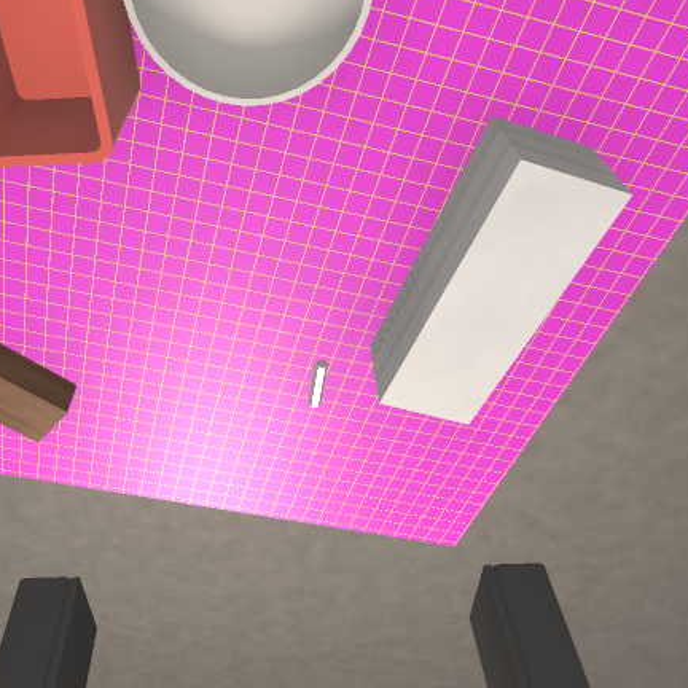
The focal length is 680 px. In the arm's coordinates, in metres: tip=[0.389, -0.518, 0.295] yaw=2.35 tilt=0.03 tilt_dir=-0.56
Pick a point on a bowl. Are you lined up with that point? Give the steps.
Bowl: pixel (247, 2)
Going straight down, the gripper lands at: (281, 114)
Gap right in the image ~ -0.013 m
Gap up in the image ~ 0.051 m
Image right, in the arm's axes = (cos(yaw), sin(yaw)) = (cos(2.35), sin(2.35)) = (-0.703, 0.711)
Image up, in the arm's axes = (-sin(yaw), cos(yaw)) = (-0.711, -0.703)
Move = gap right * image right + gap up * image up = -0.013 * (-0.703, 0.711) + 0.051 * (-0.711, -0.703) = (-0.027, -0.045) m
Target = tip + move = (0.389, -0.518) + (-0.027, -0.045) = (0.362, -0.563) m
Length of the move = sqrt((-0.027)**2 + (-0.045)**2) = 0.052 m
Lined up (within 0.02 m)? 0.052 >= 0.02, so no
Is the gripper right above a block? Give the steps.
Block: pixel (492, 268)
Going straight down, the gripper lands at: (281, 114)
Gap right in the image ~ 0.097 m
Gap up in the image ~ -0.057 m
Image right, in the arm's axes = (cos(yaw), sin(yaw)) = (cos(2.35), sin(2.35)) = (-0.703, 0.711)
Image up, in the arm's axes = (-sin(yaw), cos(yaw)) = (-0.711, -0.703)
Move = gap right * image right + gap up * image up = 0.097 * (-0.703, 0.711) + (-0.057) * (-0.711, -0.703) = (-0.028, 0.109) m
Target = tip + move = (0.389, -0.518) + (-0.028, 0.109) = (0.361, -0.409) m
Length of the move = sqrt((-0.028)**2 + 0.109**2) = 0.113 m
Lined up (within 0.02 m)? 0.113 >= 0.02, so no
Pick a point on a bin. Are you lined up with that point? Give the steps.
Bin: pixel (21, 35)
Going straight down, the gripper lands at: (281, 114)
Gap right in the image ~ -0.113 m
Gap up in the image ~ 0.040 m
Image right, in the arm's axes = (cos(yaw), sin(yaw)) = (cos(2.35), sin(2.35)) = (-0.703, 0.711)
Image up, in the arm's axes = (-sin(yaw), cos(yaw)) = (-0.711, -0.703)
Move = gap right * image right + gap up * image up = -0.113 * (-0.703, 0.711) + 0.040 * (-0.711, -0.703) = (0.051, -0.108) m
Target = tip + move = (0.389, -0.518) + (0.051, -0.108) = (0.440, -0.626) m
Length of the move = sqrt(0.051**2 + (-0.108)**2) = 0.119 m
Lined up (within 0.02 m)? 0.119 >= 0.02, so no
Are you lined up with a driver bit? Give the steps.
Driver bit: pixel (317, 383)
Going straight down, the gripper lands at: (281, 114)
Gap right in the image ~ 0.020 m
Gap up in the image ~ -0.167 m
Image right, in the arm's axes = (cos(yaw), sin(yaw)) = (cos(2.35), sin(2.35)) = (-0.703, 0.711)
Image up, in the arm's axes = (-sin(yaw), cos(yaw)) = (-0.711, -0.703)
Move = gap right * image right + gap up * image up = 0.020 * (-0.703, 0.711) + (-0.167) * (-0.711, -0.703) = (0.105, 0.132) m
Target = tip + move = (0.389, -0.518) + (0.105, 0.132) = (0.494, -0.386) m
Length of the move = sqrt(0.105**2 + 0.132**2) = 0.169 m
Lined up (within 0.02 m)? 0.169 >= 0.02, so no
